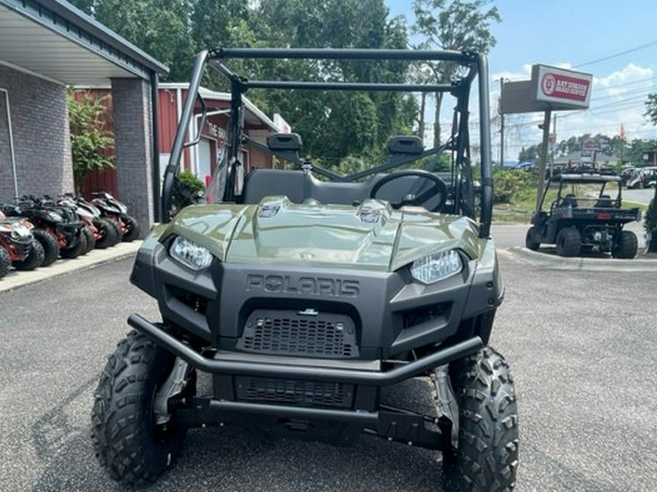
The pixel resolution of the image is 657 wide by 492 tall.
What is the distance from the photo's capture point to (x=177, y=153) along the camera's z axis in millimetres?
2609

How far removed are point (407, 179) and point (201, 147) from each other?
44.4 feet

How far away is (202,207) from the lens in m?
2.46

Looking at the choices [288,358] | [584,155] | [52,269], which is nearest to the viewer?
[288,358]

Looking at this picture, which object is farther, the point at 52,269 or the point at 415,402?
the point at 52,269

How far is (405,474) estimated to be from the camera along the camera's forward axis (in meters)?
2.33

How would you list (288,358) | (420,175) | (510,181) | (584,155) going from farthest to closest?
(510,181) → (584,155) → (420,175) → (288,358)

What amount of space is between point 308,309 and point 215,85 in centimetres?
2407

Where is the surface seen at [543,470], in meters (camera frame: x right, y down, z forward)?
(1.01, 1.05, 2.43)

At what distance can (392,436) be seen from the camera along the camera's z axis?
1927 millimetres

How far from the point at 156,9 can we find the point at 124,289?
24587 millimetres

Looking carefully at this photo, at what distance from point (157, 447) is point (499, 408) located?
1362 mm

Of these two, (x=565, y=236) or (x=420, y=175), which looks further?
(x=565, y=236)

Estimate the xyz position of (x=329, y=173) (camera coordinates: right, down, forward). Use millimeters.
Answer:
(9, -492, 3593)

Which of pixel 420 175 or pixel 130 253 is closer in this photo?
pixel 420 175

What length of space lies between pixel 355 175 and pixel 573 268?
6.37m

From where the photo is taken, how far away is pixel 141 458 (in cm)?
204

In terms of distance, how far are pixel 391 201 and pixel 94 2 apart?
1157 inches

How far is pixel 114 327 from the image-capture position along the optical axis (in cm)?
459

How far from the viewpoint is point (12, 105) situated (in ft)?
30.9

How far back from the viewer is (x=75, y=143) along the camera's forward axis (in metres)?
13.0

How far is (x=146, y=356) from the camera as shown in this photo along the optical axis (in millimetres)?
2104

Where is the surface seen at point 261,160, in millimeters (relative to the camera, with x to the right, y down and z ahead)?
(-2586, -3307, 20394)
